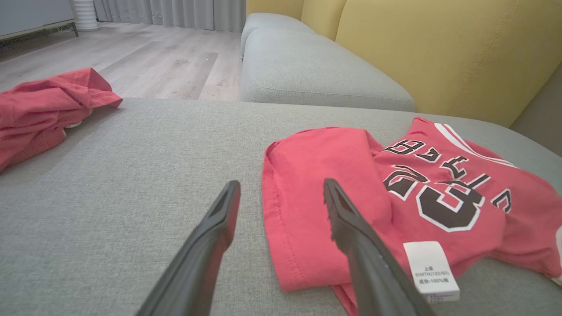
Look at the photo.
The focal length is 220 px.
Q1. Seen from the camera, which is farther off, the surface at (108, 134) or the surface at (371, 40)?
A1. The surface at (371, 40).

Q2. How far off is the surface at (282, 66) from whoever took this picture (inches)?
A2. Estimated at 26.9 in.

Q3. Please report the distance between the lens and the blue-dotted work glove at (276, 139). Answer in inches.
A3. I don't see a blue-dotted work glove.

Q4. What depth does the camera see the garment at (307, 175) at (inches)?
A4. The camera is 8.6 in from the garment at (307, 175).

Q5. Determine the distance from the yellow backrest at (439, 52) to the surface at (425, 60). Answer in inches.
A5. About 2.2 in apart.

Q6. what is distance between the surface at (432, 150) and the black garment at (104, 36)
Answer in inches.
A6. I don't see the black garment anywhere in the frame.

